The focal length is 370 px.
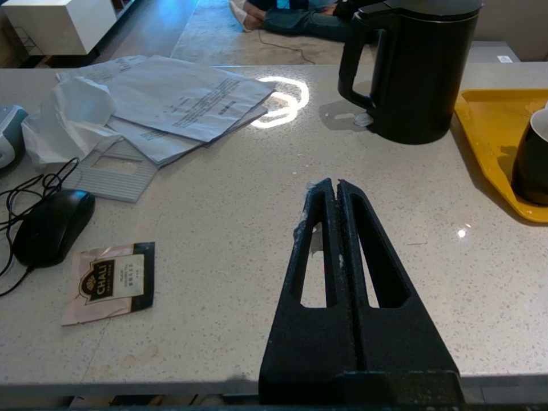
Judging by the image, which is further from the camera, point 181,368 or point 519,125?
point 519,125

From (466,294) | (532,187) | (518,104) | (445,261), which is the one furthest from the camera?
(518,104)

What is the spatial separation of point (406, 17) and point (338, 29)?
238.1 cm

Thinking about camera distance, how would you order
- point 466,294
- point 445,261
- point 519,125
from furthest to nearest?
point 519,125, point 445,261, point 466,294

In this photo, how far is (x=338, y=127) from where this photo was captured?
0.593 meters

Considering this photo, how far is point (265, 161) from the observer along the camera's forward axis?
0.544 m

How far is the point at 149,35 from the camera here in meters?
2.890

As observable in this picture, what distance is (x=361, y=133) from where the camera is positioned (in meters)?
0.578

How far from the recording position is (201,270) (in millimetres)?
424

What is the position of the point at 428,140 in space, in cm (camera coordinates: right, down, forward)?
(23.6, -9.9, 55.0)

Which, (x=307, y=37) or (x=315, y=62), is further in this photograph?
(x=307, y=37)

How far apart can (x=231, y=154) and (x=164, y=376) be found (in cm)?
31.6

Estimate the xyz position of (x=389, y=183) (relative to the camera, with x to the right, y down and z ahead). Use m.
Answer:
(0.159, -0.030, 0.499)

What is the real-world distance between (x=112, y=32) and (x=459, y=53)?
3111 mm

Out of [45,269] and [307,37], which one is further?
[307,37]

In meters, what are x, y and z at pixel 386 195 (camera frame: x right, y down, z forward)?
(0.150, -0.014, 0.484)

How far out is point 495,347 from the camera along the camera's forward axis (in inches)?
13.42

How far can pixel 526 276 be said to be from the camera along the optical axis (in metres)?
0.388

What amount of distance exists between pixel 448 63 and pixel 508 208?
20.5 cm

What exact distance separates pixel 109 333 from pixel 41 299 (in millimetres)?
96

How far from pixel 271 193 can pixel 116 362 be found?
262 millimetres

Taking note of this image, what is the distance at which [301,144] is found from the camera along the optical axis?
567mm

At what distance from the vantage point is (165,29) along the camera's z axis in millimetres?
2948
